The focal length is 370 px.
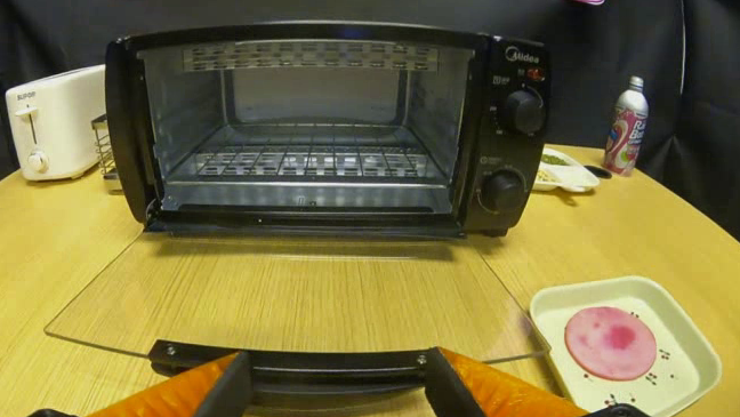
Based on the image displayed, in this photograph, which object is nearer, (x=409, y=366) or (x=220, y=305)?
(x=409, y=366)

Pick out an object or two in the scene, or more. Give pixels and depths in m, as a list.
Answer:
- electric oven (324,128): 0.457 m
- food (610,343): 0.202 m
- oven door (299,302): 0.237 m

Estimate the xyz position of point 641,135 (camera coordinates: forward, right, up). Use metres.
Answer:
(0.456, 0.439, 0.130)

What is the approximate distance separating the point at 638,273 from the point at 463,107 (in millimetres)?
243

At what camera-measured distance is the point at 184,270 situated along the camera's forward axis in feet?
0.832

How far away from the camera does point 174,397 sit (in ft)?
0.307

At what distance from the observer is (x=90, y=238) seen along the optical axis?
0.899ft

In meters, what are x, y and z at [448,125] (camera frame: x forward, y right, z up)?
(0.292, 0.066, 0.078)

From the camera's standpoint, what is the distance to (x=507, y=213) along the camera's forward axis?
285 mm

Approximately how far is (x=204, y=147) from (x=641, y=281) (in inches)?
17.37

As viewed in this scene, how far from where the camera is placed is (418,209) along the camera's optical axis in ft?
0.958

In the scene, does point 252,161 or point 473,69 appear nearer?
point 473,69

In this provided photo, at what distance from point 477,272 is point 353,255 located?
10.1cm

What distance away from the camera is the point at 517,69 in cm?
22.4

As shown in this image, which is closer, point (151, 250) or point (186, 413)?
point (186, 413)

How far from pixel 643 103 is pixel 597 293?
404 mm

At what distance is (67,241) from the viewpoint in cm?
26.2

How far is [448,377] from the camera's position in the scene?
120 millimetres
